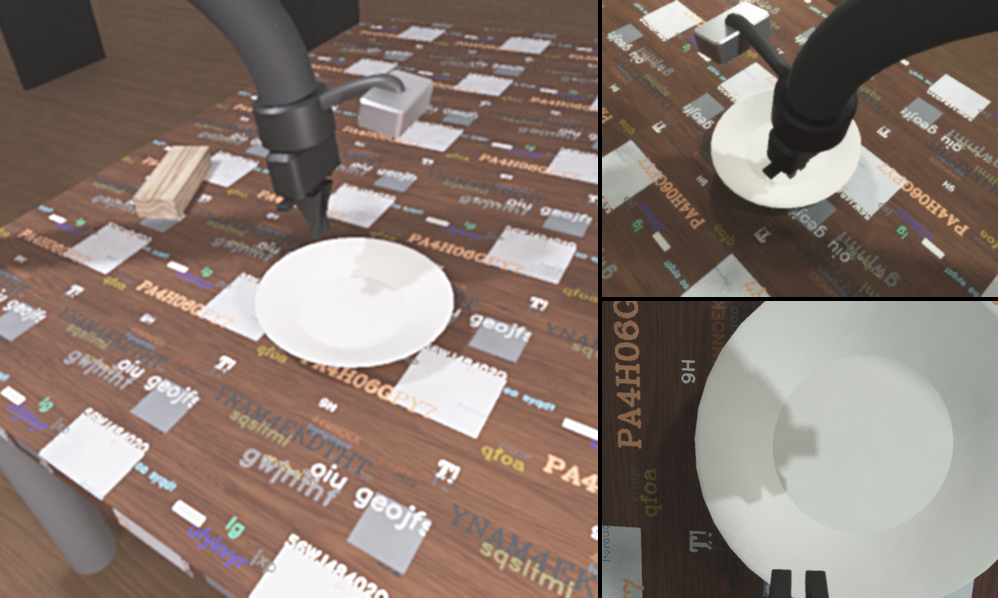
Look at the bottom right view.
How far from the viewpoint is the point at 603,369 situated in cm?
18.5

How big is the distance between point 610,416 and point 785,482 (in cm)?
11.7

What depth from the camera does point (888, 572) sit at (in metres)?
0.185

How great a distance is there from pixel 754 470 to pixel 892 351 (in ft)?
0.345

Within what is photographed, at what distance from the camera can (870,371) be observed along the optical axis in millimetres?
181

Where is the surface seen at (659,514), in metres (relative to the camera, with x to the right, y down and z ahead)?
(-0.092, 0.042, 0.195)

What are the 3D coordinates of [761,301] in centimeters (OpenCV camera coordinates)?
(-2.3, -8.6, 18.0)

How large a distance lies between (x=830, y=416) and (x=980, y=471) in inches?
3.66

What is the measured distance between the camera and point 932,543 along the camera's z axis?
186 mm

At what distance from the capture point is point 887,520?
0.192m

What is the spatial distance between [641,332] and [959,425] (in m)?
0.197

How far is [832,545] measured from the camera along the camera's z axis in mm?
190

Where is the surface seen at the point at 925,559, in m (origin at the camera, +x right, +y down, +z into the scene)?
(0.075, 0.066, 0.184)

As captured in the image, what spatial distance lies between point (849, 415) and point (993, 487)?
91mm

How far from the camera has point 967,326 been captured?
0.165m

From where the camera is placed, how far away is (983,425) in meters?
0.179

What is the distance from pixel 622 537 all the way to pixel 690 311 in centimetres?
15.0

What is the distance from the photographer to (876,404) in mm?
183
